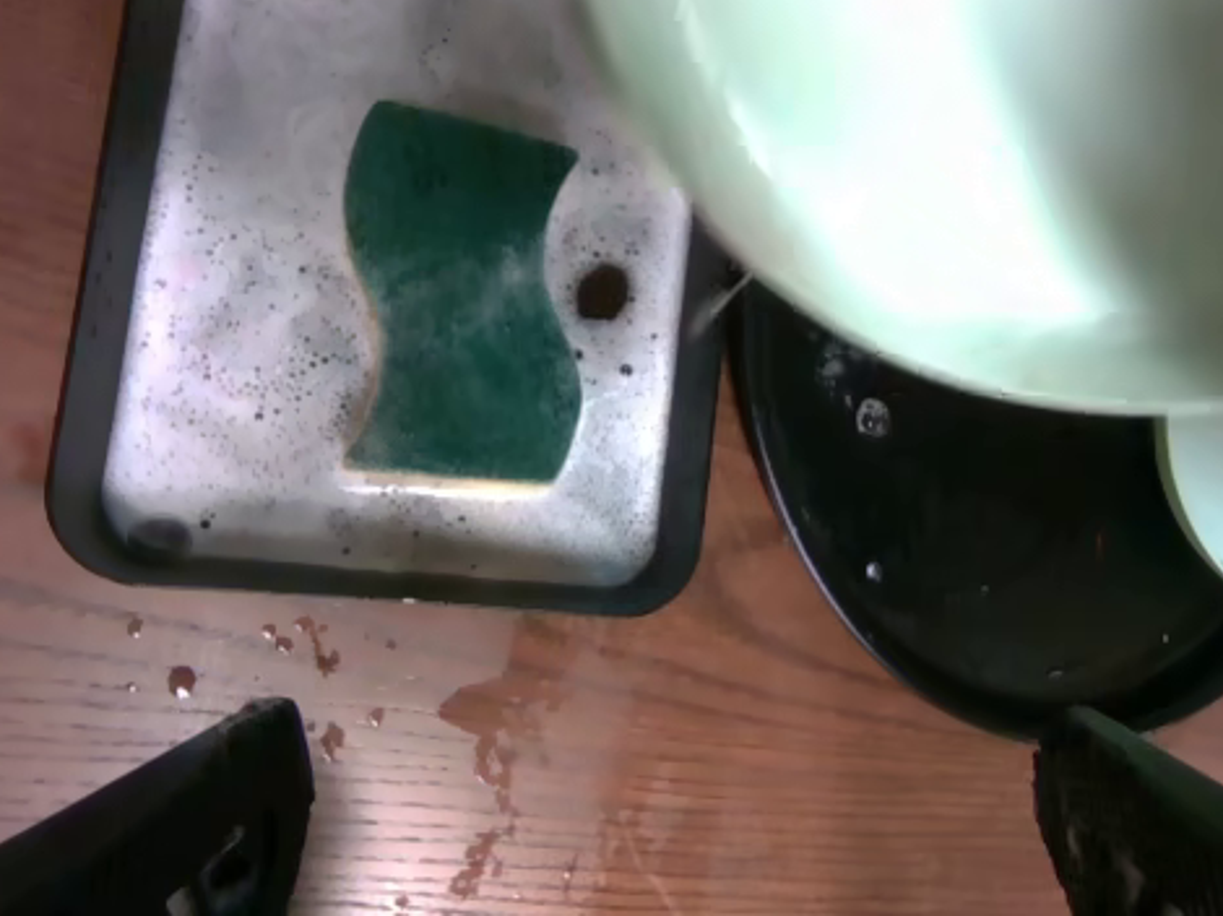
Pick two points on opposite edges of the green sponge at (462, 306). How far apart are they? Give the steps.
Actual size ≈ 11.8 cm
Opposite edges: (459, 119), (466, 478)
Size in the image = √((466 - 459)² + (478 - 119)²) = 359 px
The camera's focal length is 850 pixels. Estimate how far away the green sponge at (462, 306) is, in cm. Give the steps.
Depth = focal length × actual size / size in the image = 850 × 11.8 / 359 = 27.9 cm
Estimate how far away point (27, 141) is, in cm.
25.3
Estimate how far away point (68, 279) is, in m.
0.256
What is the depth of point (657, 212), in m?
0.311
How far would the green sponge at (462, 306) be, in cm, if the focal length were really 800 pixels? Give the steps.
Depth = focal length × actual size / size in the image = 800 × 11.8 / 359 = 26.3 cm
